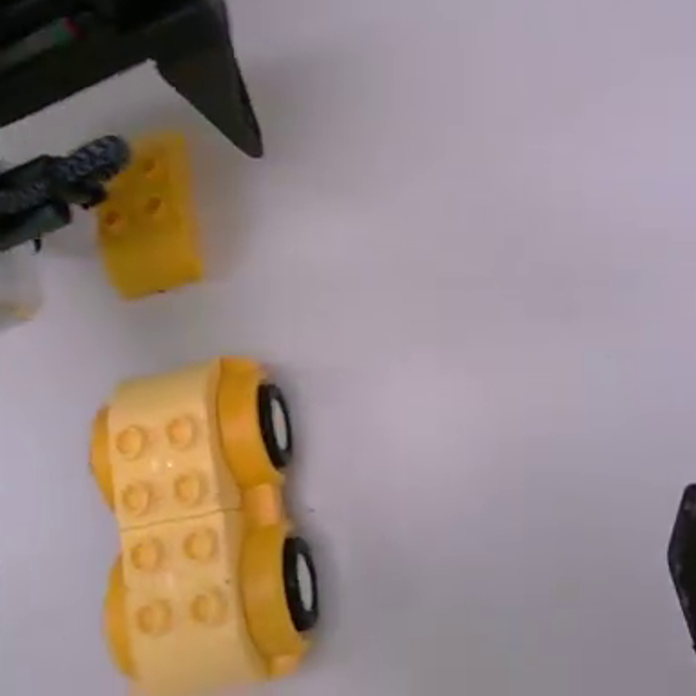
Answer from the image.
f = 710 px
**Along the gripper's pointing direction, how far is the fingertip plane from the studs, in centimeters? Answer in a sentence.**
In the gripper's forward direction, the gap from the tips to the studs measures 6.2 cm.

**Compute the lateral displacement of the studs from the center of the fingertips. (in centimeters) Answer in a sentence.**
Relative to the jaws, the side-to-side position of the studs is 4.7 cm to the left.

